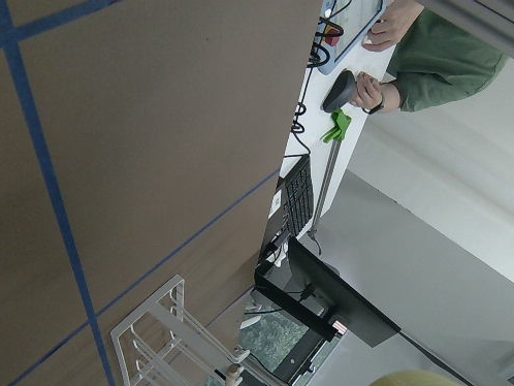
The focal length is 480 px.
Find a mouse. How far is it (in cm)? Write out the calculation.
Location: (344, 87)
Edge pixels: (329, 112), (352, 73)
Size in pixels = √((352 − 329)² + (112 − 73)²) = 45 px
True size ≈ 10.2 cm
Distance from the camera = focal length × true size / size in pixels = 480 × 10.2 / 45 = 108.8 cm
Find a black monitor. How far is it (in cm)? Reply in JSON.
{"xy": [344, 304], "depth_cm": 117.6}
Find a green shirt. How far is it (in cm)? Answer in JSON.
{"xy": [441, 64], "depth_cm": 140.1}
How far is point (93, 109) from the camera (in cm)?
39.2
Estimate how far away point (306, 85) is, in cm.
97.1
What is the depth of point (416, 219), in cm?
242.0
